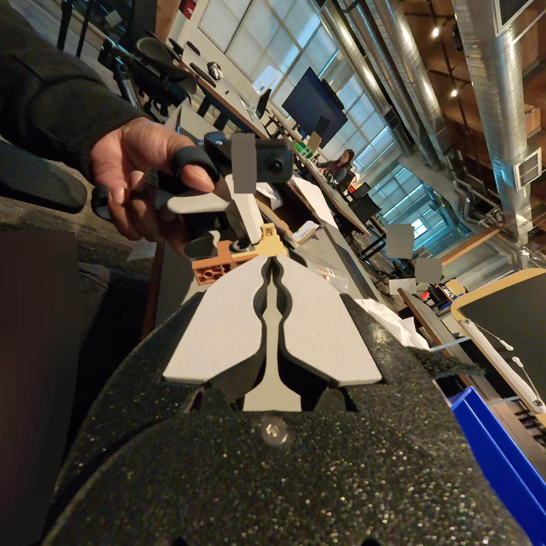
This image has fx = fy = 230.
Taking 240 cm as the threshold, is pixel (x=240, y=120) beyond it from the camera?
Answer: No
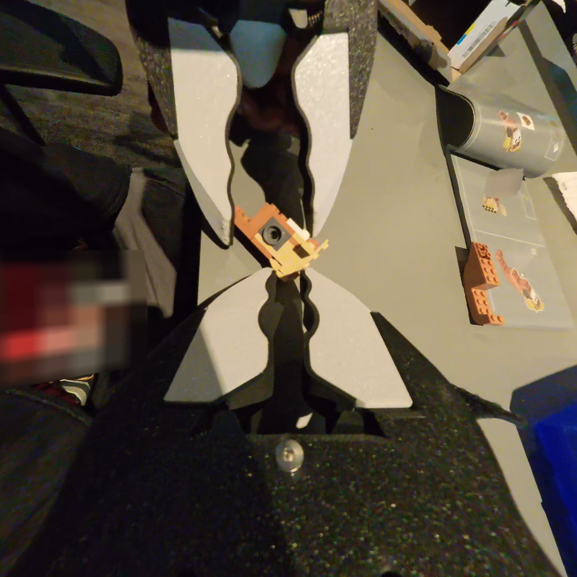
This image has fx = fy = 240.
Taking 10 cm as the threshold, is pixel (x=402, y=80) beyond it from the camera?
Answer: Yes
